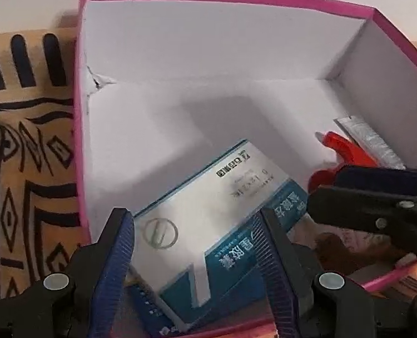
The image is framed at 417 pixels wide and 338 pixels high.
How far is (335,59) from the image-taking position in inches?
13.86

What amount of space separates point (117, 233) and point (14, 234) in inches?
6.00

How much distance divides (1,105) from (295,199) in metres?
0.25

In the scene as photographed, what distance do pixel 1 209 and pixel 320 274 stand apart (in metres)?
0.22

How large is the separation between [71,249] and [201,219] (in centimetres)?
9.3

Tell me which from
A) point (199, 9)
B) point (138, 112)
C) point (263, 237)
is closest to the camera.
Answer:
point (263, 237)

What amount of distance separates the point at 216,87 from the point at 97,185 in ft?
0.51

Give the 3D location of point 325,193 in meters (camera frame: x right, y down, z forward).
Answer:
(0.054, 0.012, 0.151)

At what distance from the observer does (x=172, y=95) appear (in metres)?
0.31

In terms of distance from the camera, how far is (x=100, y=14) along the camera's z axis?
23.9 cm

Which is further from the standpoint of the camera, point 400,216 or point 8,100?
point 8,100

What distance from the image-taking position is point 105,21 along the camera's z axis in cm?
24.6

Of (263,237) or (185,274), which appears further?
(185,274)

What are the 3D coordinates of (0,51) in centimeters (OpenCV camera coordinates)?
(-18.0, -9.7, 24.3)

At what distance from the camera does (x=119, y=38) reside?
0.861 ft

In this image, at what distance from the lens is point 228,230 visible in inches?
7.53

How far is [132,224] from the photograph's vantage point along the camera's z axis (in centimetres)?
12.0

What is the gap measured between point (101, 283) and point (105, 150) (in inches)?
7.56

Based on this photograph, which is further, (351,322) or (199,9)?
(199,9)

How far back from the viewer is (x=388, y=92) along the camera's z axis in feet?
1.02

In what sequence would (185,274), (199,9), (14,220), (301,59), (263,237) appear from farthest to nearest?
1. (301,59)
2. (199,9)
3. (14,220)
4. (185,274)
5. (263,237)

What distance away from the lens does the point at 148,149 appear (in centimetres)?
27.0

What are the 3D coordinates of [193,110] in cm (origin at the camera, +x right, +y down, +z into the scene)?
(-1.4, -5.3, 30.5)
